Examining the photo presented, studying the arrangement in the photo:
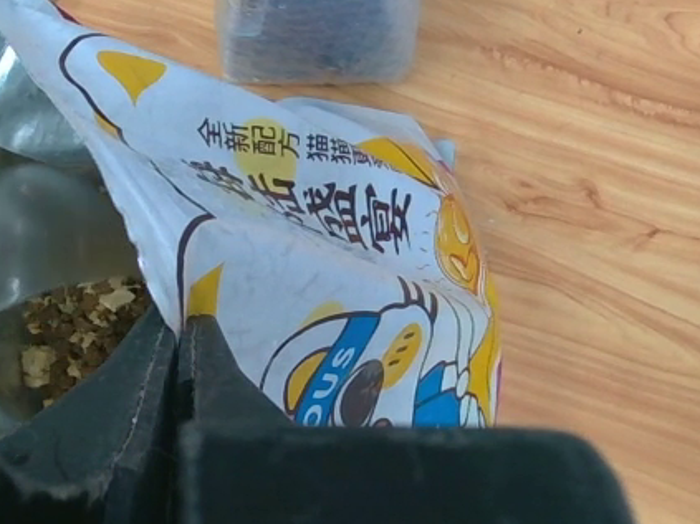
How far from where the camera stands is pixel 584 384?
0.44 metres

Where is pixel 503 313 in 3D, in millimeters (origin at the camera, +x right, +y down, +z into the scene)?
(86, 29, 437)

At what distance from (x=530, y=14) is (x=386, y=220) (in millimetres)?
260

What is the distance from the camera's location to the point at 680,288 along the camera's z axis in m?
0.44

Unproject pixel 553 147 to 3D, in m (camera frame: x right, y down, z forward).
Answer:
(0.116, -0.067, 0.444)

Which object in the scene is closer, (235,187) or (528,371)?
(235,187)

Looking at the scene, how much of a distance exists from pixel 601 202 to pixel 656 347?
8.7 cm

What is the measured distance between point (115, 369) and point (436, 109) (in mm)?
365

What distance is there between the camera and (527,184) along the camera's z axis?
0.44 metres

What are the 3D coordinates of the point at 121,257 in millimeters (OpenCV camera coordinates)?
(-79, -2, 237)

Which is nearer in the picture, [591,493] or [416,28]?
[591,493]

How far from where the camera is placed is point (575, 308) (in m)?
0.44

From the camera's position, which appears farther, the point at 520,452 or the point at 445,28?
the point at 445,28

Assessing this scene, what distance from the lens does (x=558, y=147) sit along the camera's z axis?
17.47 inches

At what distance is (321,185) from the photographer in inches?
8.58

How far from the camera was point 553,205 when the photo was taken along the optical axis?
442mm

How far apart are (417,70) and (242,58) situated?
111mm

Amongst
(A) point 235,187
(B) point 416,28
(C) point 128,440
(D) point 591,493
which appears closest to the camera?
(D) point 591,493

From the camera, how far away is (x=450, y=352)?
24.9 centimetres

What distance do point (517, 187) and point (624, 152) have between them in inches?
2.49

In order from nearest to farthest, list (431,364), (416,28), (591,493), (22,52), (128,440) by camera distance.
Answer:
(591,493), (128,440), (22,52), (431,364), (416,28)

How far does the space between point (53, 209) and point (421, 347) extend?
12.3 centimetres

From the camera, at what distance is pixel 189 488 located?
3.2 centimetres
